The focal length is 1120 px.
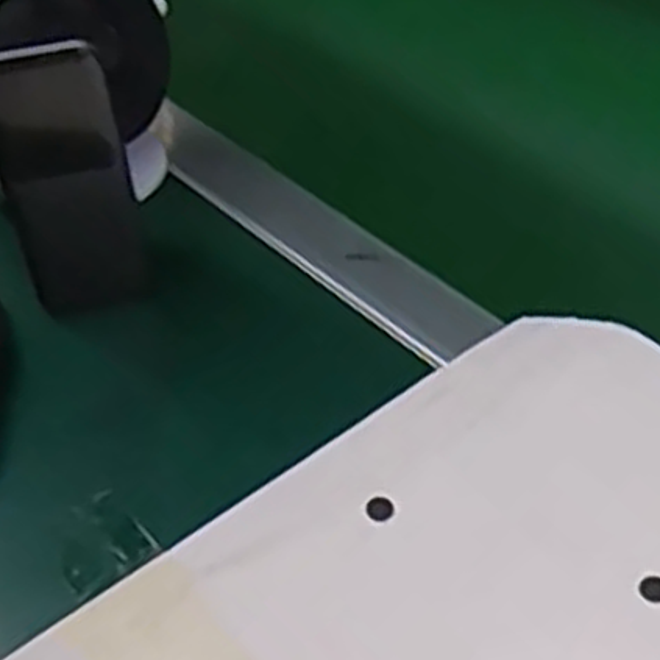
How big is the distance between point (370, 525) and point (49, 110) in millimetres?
213

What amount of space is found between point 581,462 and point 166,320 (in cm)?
20.2

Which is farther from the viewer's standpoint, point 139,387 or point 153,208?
point 153,208

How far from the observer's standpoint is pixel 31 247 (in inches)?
19.17

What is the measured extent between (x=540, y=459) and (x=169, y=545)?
14.7 centimetres

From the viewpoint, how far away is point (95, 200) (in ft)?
1.604

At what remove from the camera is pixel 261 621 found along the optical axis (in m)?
0.379

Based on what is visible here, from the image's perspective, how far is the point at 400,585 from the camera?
0.390 metres

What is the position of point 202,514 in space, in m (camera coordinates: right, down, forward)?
(-0.049, 0.070, 0.425)

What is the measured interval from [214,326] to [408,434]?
11.3 cm

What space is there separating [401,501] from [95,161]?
7.67 inches

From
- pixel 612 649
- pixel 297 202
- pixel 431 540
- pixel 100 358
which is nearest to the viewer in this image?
pixel 612 649

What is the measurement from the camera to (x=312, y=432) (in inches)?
17.80

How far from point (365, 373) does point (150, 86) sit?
0.209 m

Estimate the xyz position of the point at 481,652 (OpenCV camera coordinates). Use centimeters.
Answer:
(5.0, 10.7, 36.8)

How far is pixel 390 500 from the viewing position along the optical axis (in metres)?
0.421

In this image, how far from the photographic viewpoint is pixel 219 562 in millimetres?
405

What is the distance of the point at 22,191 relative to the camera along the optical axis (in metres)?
0.473

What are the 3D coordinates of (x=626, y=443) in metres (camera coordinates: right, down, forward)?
(0.117, 0.045, 0.440)

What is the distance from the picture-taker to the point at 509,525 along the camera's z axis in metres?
0.411

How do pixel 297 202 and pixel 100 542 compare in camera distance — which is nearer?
pixel 100 542

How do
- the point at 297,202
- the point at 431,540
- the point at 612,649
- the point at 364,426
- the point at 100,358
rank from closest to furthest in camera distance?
1. the point at 612,649
2. the point at 431,540
3. the point at 364,426
4. the point at 100,358
5. the point at 297,202

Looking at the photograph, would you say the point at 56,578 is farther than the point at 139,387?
No
